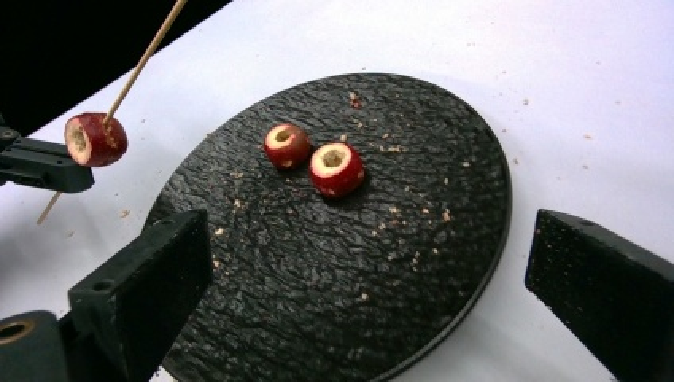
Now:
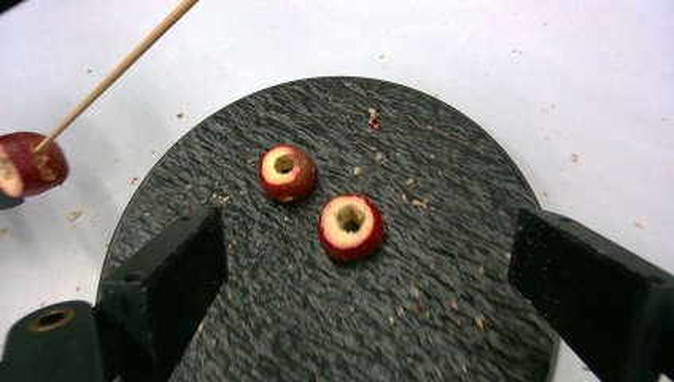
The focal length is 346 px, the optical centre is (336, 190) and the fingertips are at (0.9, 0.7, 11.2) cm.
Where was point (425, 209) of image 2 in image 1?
[398, 152]
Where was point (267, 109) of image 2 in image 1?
[272, 108]
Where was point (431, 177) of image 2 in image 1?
[403, 130]
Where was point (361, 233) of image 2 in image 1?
[342, 164]
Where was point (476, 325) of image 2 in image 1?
[443, 218]
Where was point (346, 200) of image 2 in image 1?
[330, 146]
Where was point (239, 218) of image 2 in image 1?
[251, 183]
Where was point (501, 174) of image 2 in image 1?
[462, 118]
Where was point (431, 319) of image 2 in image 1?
[407, 226]
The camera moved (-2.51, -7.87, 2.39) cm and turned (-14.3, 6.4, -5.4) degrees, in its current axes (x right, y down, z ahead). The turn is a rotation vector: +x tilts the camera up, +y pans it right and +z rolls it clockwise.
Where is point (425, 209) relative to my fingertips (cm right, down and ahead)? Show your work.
Same point in image 1: (398, 152)
Lens distortion: small
Without the rotation = (398, 152) rotated by (14.3, -6.4, 5.4) degrees = (369, 66)
Parallax in y = 66 − 209 = -143 px
Pixels from centre = 66 − 190 = -124 px
Depth = (focal length × move down − pixels from centre × move ahead) / parallax = (346 × (-7.87) − (-124) × 2.39) / (-143) = (-2723.02 − (-296.36)) / (-143) = -2426.66 / (-143) = 17.0 cm
Right of the camera = (x − centre x) × depth / focal length = (425 − 336) × 17.0 / 346 = 4.4 cm
Down from the camera = (y − centre y) × depth / focal length = (209 − 190) × 17.0 / 346 = 0.9 cm
From the fingertips = (right, down, depth) − fingertips = (4.4, 0.9, 17.0) − (0.9, 0.7, 11.2) = (3.5, 0.2, 5.8) cm
Between the fingers? no
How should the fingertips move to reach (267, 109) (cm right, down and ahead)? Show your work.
Same point in image 1: (272, 108)
Lens distortion: small
Without the rotation = (272, 108) rotated by (14.3, -6.4, 5.4) degrees = (236, -4)
Parallax in y = -4 − 109 = -113 px
Pixels from centre = -4 − 190 = -194 px
Depth = (focal length × move down − pixels from centre × move ahead) / parallax = (346 × (-7.87) − (-194) × 2.39) / (-113) = (-2723.02 − (-463.66)) / (-113) = -2259.36 / (-113) = 20.0 cm
Right of the camera = (x − centre x) × depth / focal length = (267 − 336) × 20.0 / 346 = -4.0 cm
Down from the camera = (y − centre y) × depth / focal length = (109 − 190) × 20.0 / 346 = -4.7 cm
From the fingertips = (right, down, depth) − fingertips = (-4.0, -4.7, 20.0) − (0.9, 0.7, 11.2) = (-4.9, -5.4, 8.8) cm
Between the fingers? no
